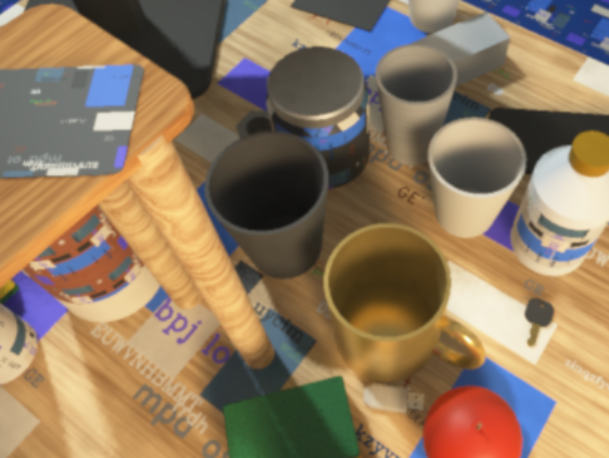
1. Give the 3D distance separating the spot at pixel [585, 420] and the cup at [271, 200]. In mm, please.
About 302 mm.
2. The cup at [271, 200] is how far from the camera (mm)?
About 527 mm.
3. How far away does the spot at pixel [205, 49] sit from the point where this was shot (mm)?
About 647 mm.
